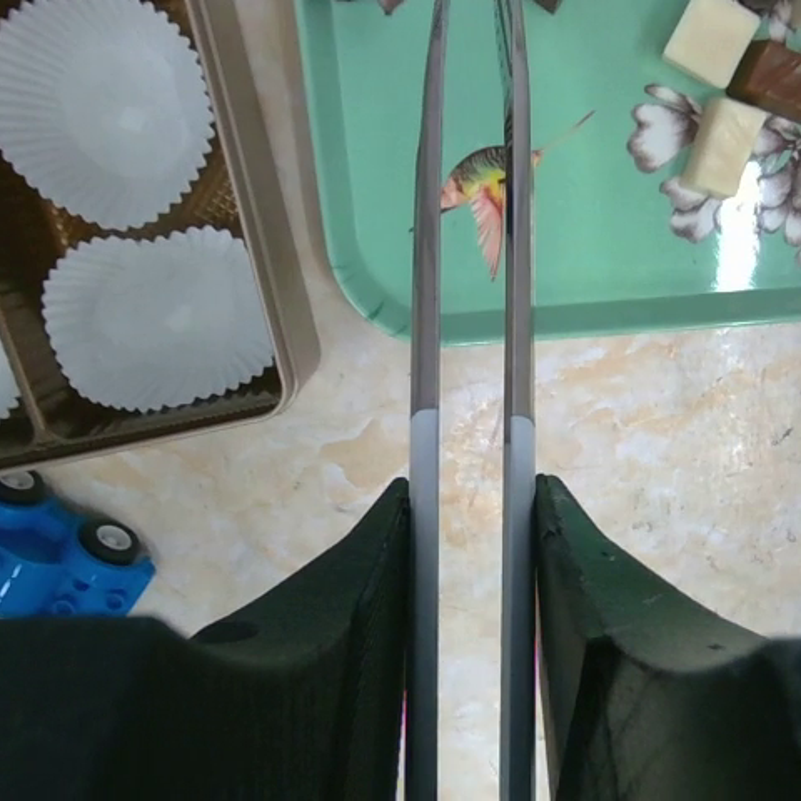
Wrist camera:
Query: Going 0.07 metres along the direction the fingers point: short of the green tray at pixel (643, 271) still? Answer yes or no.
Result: Yes.
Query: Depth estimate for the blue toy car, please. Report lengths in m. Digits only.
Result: 0.291
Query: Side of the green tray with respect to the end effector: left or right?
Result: right
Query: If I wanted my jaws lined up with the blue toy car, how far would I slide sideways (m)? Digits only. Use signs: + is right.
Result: -0.186
